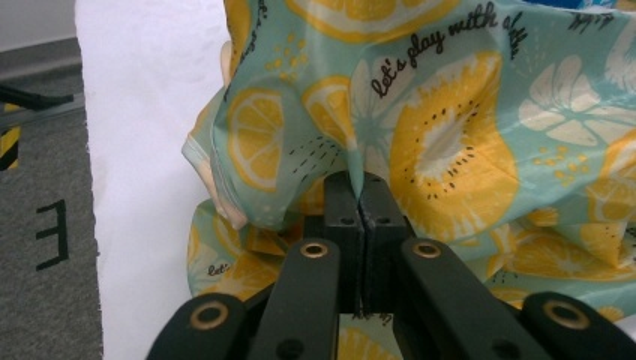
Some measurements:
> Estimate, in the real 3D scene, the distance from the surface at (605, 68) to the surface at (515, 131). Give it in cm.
Roughly 3.6 cm
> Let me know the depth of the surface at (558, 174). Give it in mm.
Roughly 99 mm
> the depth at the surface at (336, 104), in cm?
Roughly 8.8 cm
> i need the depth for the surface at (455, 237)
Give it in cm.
Roughly 9.5 cm
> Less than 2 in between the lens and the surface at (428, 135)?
Nope
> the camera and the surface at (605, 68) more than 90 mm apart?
Yep
